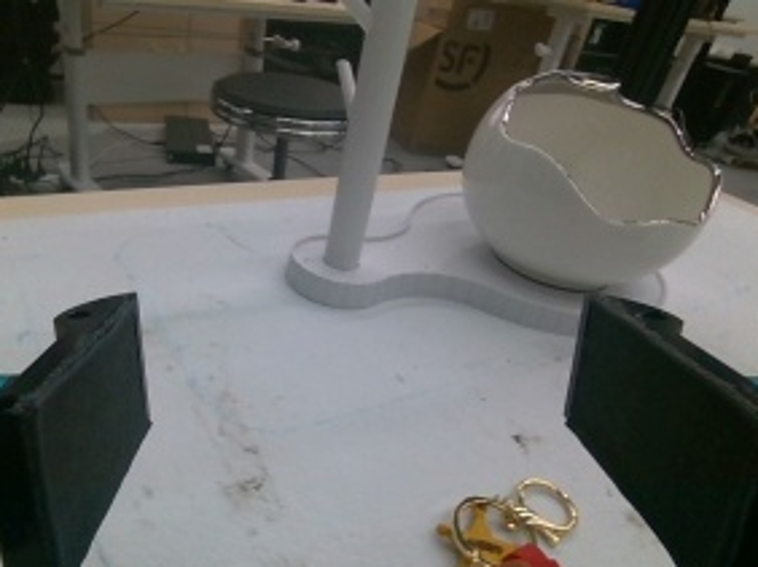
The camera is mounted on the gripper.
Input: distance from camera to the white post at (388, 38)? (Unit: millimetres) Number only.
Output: 260
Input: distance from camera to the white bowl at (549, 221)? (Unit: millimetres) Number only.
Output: 302
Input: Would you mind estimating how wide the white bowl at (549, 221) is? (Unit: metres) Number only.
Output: 0.128
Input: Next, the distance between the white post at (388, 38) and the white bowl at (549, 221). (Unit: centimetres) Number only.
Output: 12.4
